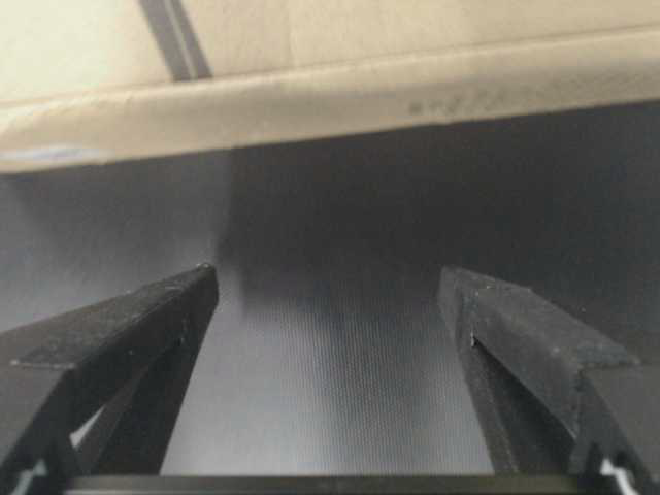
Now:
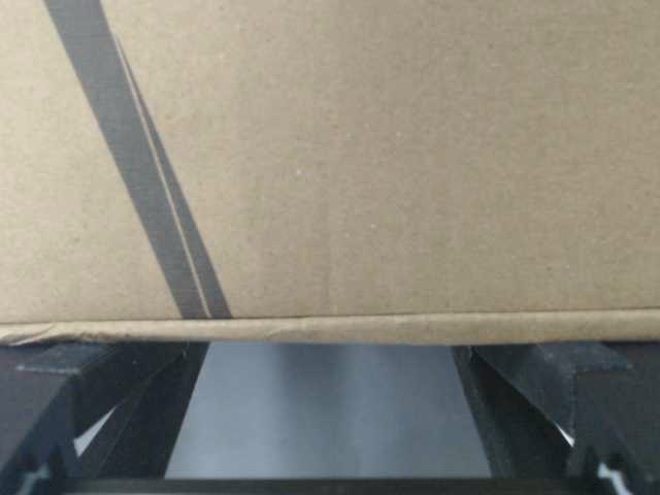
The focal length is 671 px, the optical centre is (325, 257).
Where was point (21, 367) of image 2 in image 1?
on the gripper
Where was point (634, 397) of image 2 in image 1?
on the gripper
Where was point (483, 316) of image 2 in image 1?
moved
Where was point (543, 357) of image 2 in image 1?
on the gripper
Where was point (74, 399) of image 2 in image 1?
on the gripper
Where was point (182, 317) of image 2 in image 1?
moved
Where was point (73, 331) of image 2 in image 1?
moved
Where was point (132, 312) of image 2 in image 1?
moved
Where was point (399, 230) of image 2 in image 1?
out of view
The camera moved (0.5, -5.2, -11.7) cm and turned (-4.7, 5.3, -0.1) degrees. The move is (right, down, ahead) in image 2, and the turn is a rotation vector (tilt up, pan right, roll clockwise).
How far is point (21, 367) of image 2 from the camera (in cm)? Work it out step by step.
In image 1: it moves with the camera, so can't triangulate
Depth ≈ 8.8 cm
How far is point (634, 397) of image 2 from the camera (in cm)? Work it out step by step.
In image 1: it moves with the camera, so can't triangulate
Depth ≈ 7.9 cm
